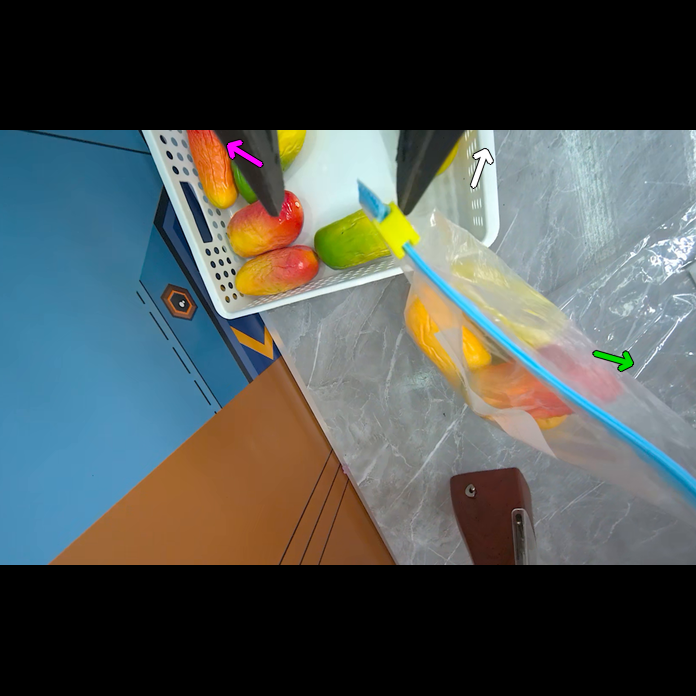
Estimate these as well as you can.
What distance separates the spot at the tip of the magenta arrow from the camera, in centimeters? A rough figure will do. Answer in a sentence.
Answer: It's 7 centimeters away.
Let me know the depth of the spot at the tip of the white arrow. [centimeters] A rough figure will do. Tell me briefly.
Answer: Approximately 25 centimeters.
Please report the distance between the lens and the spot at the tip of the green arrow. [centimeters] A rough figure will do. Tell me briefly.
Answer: Looks like 35 centimeters.
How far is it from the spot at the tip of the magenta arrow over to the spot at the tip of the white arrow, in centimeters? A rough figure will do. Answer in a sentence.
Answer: They're about 26 centimeters apart.
